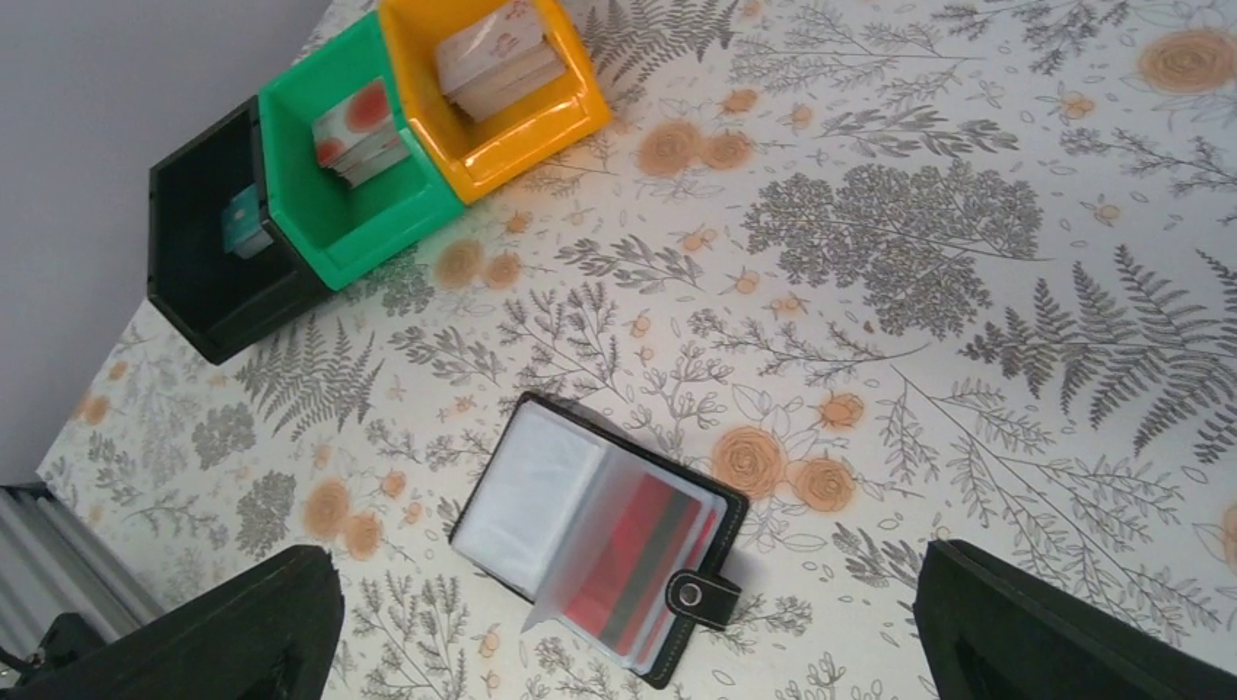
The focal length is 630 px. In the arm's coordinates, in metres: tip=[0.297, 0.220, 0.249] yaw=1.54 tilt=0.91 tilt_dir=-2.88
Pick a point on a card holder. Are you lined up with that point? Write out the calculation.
Card holder: pixel (594, 525)
Where the gripper would land if lowered vertically: (814, 615)
Offset right in the image ≈ -0.108 m
Offset up in the image ≈ 0.045 m
Image right, in the arm's axes = (cos(yaw), sin(yaw)) = (cos(1.54), sin(1.54)) = (0.031, 1.000)
Image up, in the arm's axes = (-sin(yaw), cos(yaw)) = (-1.000, 0.031)
Move = offset right × image right + offset up × image up = -0.108 × (0.031, 1.000) + 0.045 × (-1.000, 0.031) = (-0.048, -0.107) m
Goal = tip + move = (0.297, 0.220) + (-0.048, -0.107) = (0.249, 0.113) m
Distance to move = √((-0.048)² + (-0.107)²) = 0.117 m
Lined up (within 0.02 m)? 0.117 ≥ 0.02, so no
